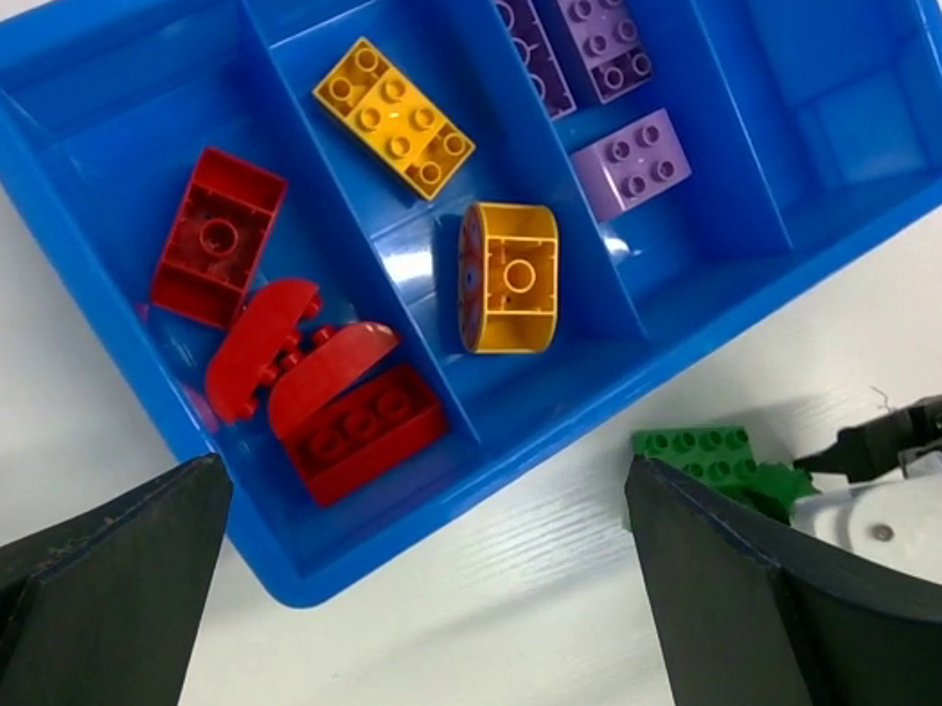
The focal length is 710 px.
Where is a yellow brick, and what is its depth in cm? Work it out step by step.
Location: (394, 117)
Opposite edges: (337, 65), (454, 174)
Apparent span = √((454 - 337)² + (174 - 65)²) = 160 px
Physical span ≈ 6.4 cm
Distance from the camera = focal length × physical span / apparent span = 710 × 6.4 / 160 = 28.4 cm
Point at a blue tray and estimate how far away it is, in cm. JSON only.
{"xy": [90, 132], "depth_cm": 26.9}
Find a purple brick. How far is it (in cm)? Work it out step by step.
Location: (631, 160)
Opposite edges: (614, 131), (648, 198)
Apparent span = √((648 - 614)² + (198 - 131)²) = 75 px
Physical span ≈ 3.2 cm
Distance from the camera = focal length × physical span / apparent span = 710 × 3.2 / 75 = 30.3 cm
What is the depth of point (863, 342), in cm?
39.6
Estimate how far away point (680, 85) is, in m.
0.310
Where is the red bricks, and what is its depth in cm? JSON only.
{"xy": [216, 236], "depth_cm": 26.2}
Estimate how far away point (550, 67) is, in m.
0.304
